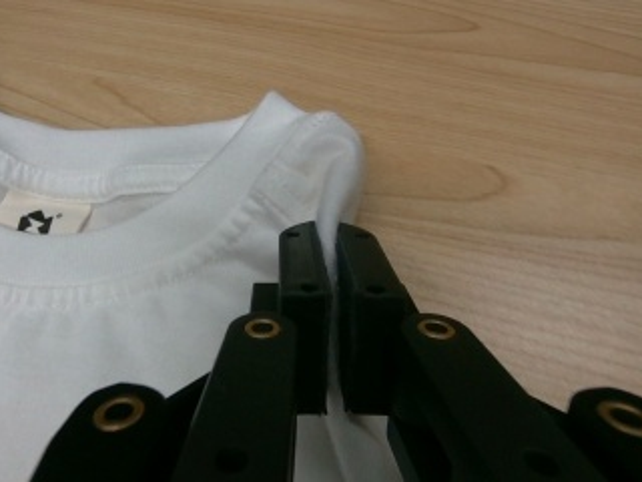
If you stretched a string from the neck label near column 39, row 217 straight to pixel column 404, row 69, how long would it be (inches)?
Best guess: 4.8 inches.

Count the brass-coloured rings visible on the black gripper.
Four rings

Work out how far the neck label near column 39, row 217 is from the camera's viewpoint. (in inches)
Somewhere near 4.2 inches.

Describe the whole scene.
A black gripper with brass-coloured rings is pinching the shoulder area of a white shirt. The shirt lies on a light wood-grain surface, with its neckline and a cream label showing at the left.

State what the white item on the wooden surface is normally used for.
It is worn as clothing on the upper body.

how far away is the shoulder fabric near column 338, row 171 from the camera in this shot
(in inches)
Roughly 3.8 inches.

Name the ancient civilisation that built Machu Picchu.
The Inca

